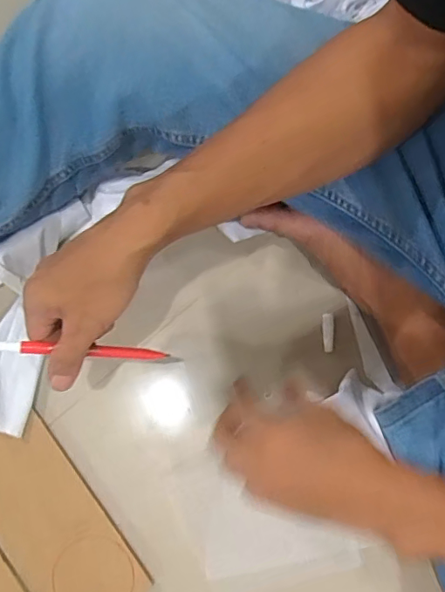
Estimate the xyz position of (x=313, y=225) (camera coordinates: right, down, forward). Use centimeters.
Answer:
(8.3, -6.4, 45.8)

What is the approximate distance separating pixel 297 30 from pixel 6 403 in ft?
1.352

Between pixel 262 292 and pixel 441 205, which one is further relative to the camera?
pixel 262 292

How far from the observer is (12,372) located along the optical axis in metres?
0.474

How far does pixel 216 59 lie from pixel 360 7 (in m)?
0.272

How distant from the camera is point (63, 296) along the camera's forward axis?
354mm

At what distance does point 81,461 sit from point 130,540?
0.273ft

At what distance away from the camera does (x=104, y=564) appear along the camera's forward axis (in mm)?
457

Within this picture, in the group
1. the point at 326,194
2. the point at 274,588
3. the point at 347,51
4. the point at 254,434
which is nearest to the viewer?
the point at 347,51

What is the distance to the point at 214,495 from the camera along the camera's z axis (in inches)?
18.79

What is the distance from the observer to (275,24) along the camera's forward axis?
0.399m

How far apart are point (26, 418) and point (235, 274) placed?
0.799 ft

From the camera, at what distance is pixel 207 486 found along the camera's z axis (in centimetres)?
47.8

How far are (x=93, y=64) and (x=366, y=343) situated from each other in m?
0.352

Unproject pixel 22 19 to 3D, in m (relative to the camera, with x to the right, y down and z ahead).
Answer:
(-0.162, -0.224, 0.402)

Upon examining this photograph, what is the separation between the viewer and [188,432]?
0.488 meters

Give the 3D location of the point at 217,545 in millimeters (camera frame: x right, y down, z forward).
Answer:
(-4, 226, 467)

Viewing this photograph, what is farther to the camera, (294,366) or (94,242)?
(294,366)

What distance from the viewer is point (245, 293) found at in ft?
1.704

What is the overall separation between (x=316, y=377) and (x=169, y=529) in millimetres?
195

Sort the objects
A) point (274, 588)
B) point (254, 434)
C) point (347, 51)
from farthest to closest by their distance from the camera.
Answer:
1. point (274, 588)
2. point (254, 434)
3. point (347, 51)

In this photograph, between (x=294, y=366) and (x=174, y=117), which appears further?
(x=294, y=366)

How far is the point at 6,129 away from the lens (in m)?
0.418
